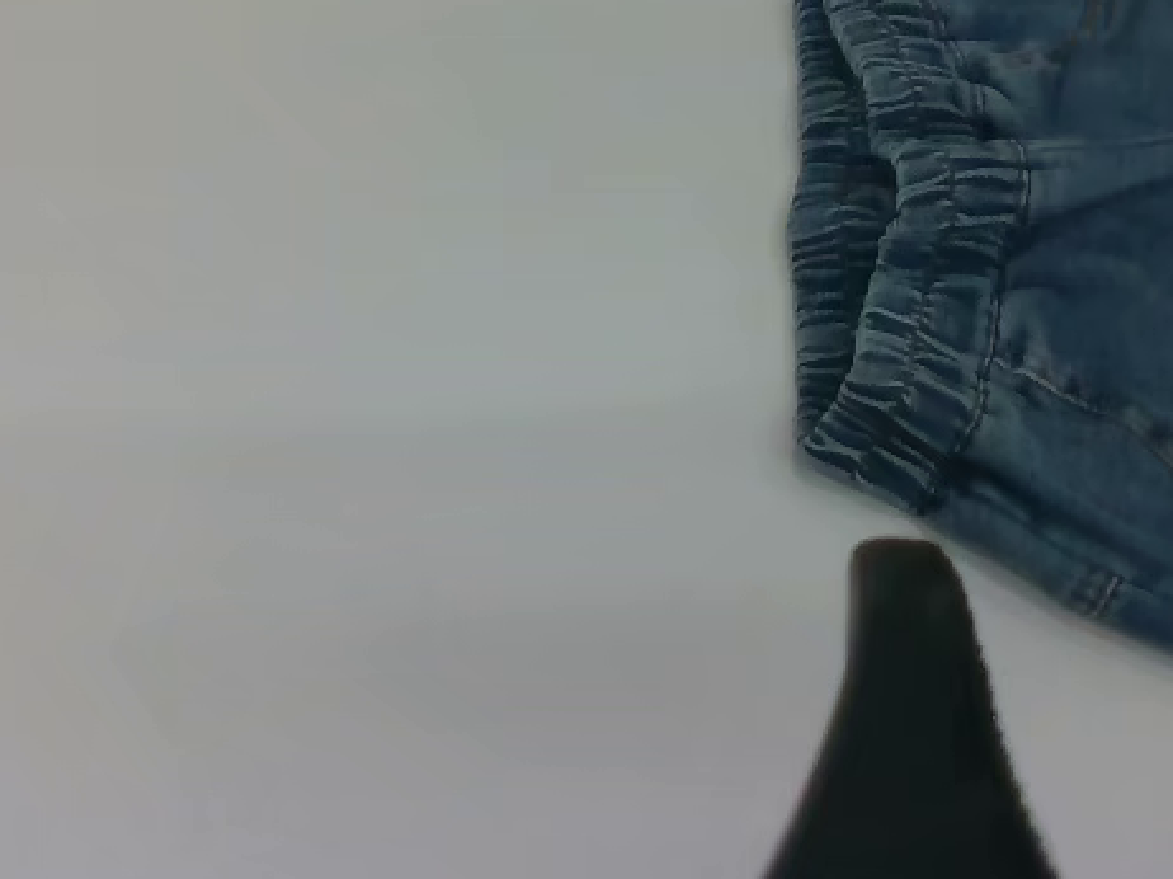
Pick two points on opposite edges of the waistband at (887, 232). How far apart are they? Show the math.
Actual size ≈ 7.5 cm
Endpoints: (790, 230), (1011, 236)
Apparent size = √((1011 − 790)² + (236 − 230)²) = 221 px
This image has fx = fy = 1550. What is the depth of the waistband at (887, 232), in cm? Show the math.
Depth = focal length × actual size ÷ apparent size = 1550 × 7.5 ÷ 221 = 52.6 cm
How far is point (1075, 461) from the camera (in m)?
0.479
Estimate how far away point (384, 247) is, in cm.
54.2
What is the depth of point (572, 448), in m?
0.495
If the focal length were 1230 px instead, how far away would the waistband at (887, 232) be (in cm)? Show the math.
Depth = focal length × actual size ÷ apparent size = 1230 × 7.5 ÷ 221 = 41.7 cm
